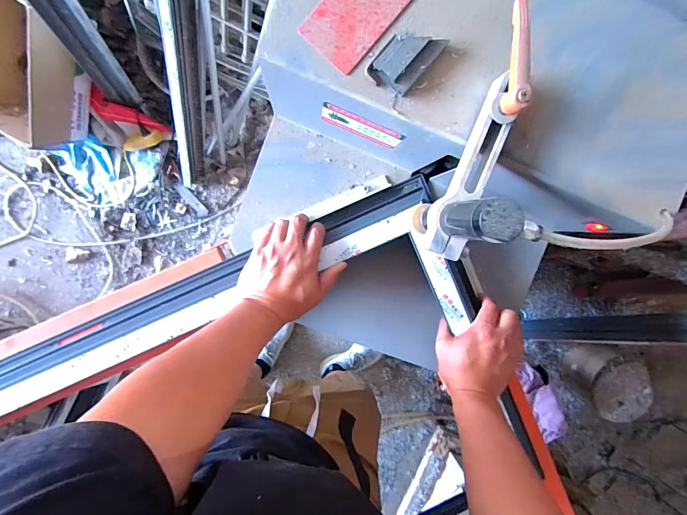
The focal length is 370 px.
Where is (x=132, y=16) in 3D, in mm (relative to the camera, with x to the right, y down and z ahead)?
(-611, -699, 1061)

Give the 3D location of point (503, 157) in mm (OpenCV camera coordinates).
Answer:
(181, -113, 414)

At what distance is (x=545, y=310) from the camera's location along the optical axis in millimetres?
1497

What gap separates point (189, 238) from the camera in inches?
52.10

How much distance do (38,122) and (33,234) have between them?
0.43 metres

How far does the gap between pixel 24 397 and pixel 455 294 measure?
63.8 centimetres

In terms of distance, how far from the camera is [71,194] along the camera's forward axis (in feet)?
4.17

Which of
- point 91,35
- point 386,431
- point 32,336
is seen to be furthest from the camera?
point 386,431

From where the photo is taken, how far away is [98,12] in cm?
121.7

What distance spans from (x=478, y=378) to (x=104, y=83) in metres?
1.25

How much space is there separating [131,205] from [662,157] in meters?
1.41

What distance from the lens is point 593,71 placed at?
15.90 inches

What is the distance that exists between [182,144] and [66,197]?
524mm

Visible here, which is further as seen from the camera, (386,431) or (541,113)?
(386,431)

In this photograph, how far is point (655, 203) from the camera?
427 millimetres

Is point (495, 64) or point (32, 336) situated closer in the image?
point (495, 64)

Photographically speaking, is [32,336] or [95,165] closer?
[32,336]

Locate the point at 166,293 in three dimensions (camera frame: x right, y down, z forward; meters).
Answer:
(-0.273, 0.056, 0.566)

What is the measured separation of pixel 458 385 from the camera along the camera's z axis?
52.5 centimetres

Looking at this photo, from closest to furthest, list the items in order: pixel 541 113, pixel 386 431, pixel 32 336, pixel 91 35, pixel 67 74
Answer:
pixel 541 113, pixel 32 336, pixel 91 35, pixel 67 74, pixel 386 431

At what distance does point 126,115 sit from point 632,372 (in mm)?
1960

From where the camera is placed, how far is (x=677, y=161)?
0.42 metres

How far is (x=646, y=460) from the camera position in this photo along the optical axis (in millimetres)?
1578
